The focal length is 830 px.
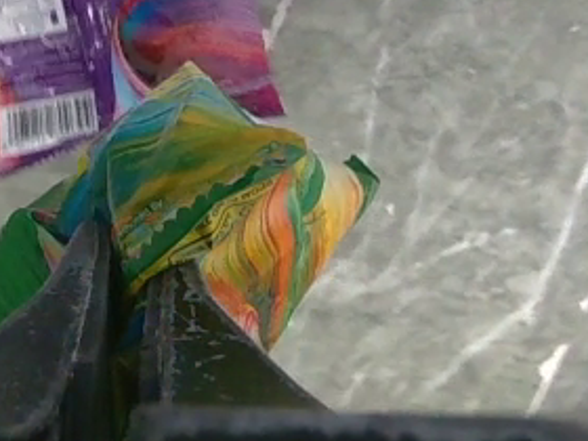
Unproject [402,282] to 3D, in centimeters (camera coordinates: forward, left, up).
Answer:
(40.3, -5.0, -2.8)

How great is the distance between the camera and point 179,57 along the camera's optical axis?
11.55 inches

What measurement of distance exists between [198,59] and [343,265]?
0.132 meters

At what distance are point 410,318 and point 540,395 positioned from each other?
0.321 feet

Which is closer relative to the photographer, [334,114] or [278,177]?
[278,177]

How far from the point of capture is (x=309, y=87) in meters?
0.353

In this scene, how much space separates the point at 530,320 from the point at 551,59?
0.132m

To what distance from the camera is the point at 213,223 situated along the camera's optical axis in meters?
0.161

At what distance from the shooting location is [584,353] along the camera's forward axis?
18.22 inches

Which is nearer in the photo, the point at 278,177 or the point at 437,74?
the point at 278,177

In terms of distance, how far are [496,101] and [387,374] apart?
0.459 ft

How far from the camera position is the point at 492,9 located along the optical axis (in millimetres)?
379

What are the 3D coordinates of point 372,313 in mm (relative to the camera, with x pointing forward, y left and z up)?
(401, -36, -43)

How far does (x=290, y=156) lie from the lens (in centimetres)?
17.9

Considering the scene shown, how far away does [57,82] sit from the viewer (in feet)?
0.929

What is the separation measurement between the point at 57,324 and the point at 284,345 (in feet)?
0.945

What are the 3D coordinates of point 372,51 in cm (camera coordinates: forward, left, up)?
(36.1, -3.4, 7.4)

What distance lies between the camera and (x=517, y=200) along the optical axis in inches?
16.36

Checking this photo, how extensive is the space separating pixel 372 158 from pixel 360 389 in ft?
0.375

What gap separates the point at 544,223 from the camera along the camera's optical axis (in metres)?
0.427
